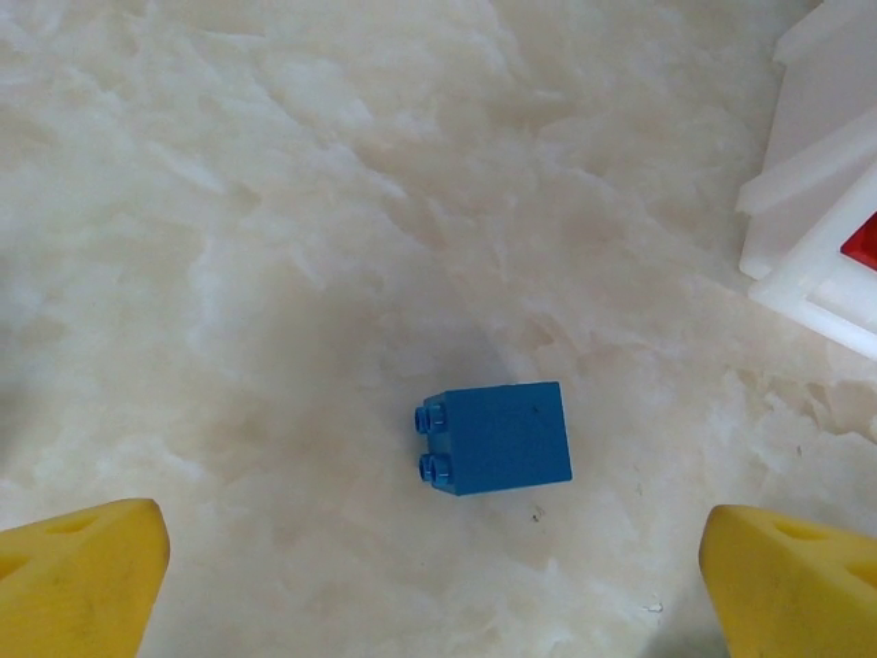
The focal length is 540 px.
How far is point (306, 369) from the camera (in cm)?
18.8
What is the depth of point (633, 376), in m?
0.217
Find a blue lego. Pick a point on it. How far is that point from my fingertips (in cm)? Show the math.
Where the fingertips would meet: pixel (434, 530), depth ≈ 9.4 cm
Blue lego: pixel (498, 437), depth ≈ 16.6 cm
Ahead = object depth − fingertip depth = 16.6 − 9.4 = 7.2 cm
Right of the fingertips ≈ 2.0 cm
Down from the fingertips ≈ -0.2 cm
Total distance = √(ahead² + right² + down²) = √(7.2² + 2.0² + (-0.2)²) = 7.5 cm
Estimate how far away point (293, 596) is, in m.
0.173
